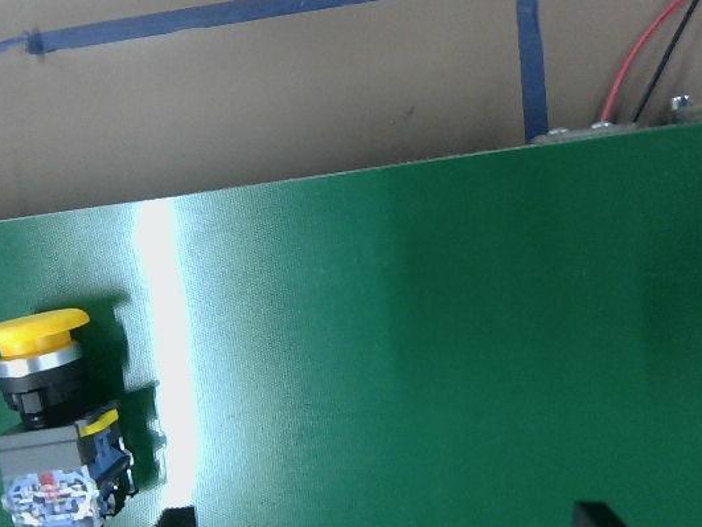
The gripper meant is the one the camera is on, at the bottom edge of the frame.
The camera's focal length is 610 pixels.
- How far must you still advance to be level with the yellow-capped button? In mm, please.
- 65 millimetres
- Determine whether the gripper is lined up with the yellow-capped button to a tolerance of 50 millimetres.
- no
